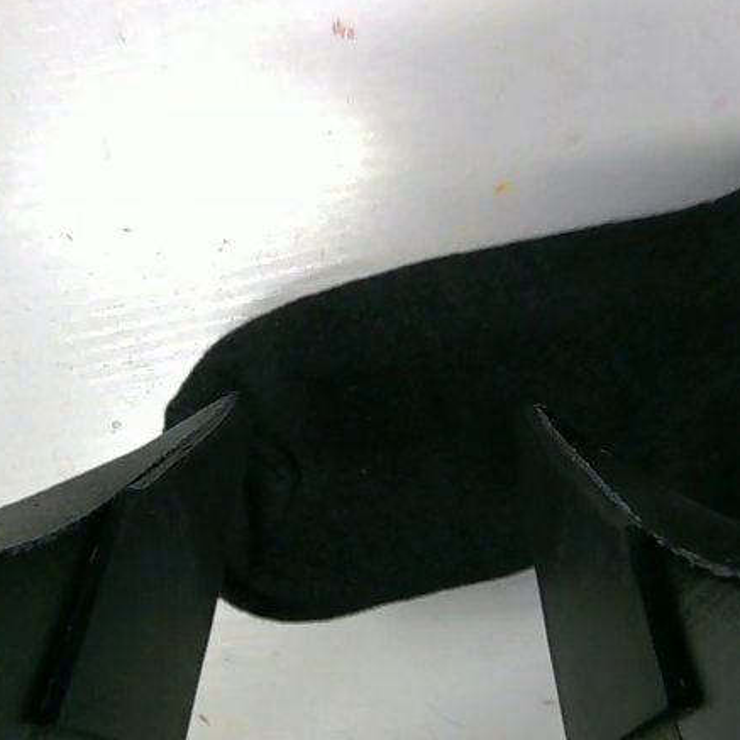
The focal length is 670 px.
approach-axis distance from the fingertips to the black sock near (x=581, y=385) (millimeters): 23
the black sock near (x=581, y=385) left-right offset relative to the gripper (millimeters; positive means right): 52
